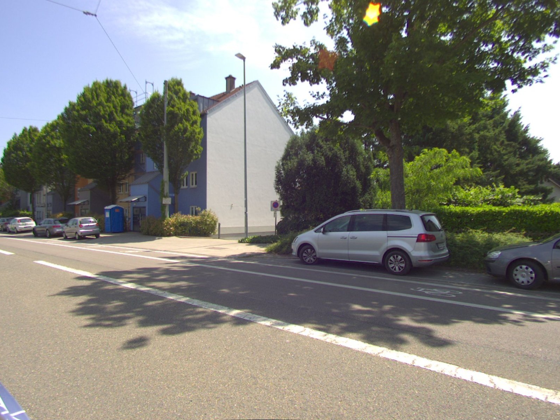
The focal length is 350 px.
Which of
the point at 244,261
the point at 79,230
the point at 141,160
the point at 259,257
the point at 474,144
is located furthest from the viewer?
the point at 141,160

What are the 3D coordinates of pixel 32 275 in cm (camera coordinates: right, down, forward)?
(-600, 154, 824)

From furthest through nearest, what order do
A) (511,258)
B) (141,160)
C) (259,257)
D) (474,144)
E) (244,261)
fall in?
(141,160) → (474,144) → (259,257) → (244,261) → (511,258)

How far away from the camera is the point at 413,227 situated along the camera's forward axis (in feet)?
29.7

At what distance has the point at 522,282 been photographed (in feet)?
25.3

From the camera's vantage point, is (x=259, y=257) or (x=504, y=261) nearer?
(x=504, y=261)

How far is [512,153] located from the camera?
1416 inches

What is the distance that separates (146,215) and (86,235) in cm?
504

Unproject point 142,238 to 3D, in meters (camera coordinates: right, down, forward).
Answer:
(-9.46, 1.91, 23.71)

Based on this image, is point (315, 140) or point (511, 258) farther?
point (315, 140)

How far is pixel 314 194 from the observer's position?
59.3ft

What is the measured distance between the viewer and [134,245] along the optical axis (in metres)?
19.6

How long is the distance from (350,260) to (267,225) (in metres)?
22.3

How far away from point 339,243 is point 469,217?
278 inches

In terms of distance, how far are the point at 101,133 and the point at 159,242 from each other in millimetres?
15795

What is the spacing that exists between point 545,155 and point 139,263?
4523cm

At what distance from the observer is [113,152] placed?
31.3m

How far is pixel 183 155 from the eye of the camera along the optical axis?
78.3 ft

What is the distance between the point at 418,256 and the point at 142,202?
24.2 metres

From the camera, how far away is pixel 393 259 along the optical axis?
30.6 feet

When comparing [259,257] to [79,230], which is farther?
[79,230]

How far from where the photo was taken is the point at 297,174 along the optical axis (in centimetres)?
1787

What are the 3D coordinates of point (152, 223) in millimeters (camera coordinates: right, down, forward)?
(-9067, 964, 24499)
